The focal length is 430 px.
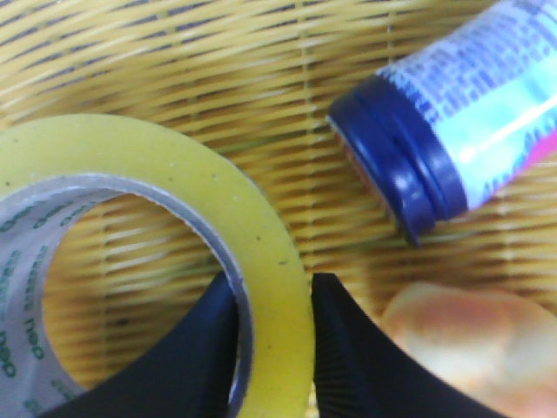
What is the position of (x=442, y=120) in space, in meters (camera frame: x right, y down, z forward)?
(0.044, -0.021, 0.114)

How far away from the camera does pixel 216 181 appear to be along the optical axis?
0.100 metres

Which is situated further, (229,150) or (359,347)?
(229,150)

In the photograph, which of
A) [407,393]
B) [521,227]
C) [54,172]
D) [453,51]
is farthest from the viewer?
[521,227]

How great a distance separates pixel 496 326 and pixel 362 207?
0.183 feet

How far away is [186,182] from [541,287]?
0.127m

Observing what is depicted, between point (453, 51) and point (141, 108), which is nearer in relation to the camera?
point (453, 51)

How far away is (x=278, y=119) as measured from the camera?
158 mm

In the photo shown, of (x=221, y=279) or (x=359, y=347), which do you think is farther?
(x=221, y=279)

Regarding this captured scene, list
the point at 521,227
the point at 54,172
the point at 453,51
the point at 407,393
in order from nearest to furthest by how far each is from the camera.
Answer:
the point at 407,393 → the point at 54,172 → the point at 453,51 → the point at 521,227

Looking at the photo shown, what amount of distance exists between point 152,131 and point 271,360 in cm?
5.9

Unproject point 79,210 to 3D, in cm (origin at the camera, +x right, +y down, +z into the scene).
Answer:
(-6.1, 0.4, 13.3)

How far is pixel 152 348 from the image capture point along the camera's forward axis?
0.076 m

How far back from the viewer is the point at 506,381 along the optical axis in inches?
4.86

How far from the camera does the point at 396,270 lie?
15.3cm

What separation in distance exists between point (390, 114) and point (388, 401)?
7.8 centimetres

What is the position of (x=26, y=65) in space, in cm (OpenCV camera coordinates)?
(-9.2, -4.9, 16.0)

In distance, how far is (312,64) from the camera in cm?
15.6

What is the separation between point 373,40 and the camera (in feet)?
0.495

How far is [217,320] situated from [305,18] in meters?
0.113

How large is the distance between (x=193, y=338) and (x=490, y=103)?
0.094 m

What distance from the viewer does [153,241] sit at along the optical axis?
0.164m

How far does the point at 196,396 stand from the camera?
62 millimetres
